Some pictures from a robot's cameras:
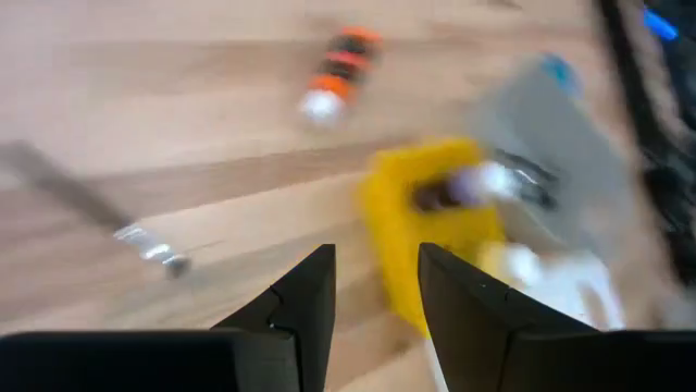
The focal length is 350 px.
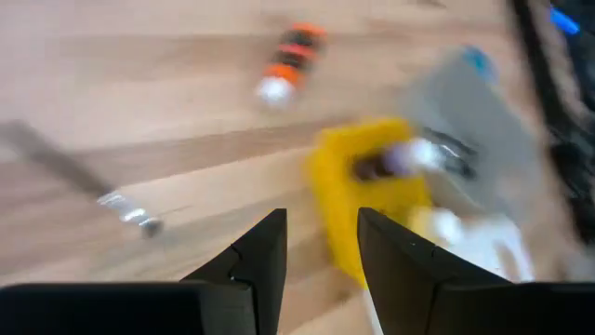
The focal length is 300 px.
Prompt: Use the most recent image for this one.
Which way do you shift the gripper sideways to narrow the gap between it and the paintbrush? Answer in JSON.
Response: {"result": "left"}

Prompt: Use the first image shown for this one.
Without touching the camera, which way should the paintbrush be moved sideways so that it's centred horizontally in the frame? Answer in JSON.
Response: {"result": "right"}

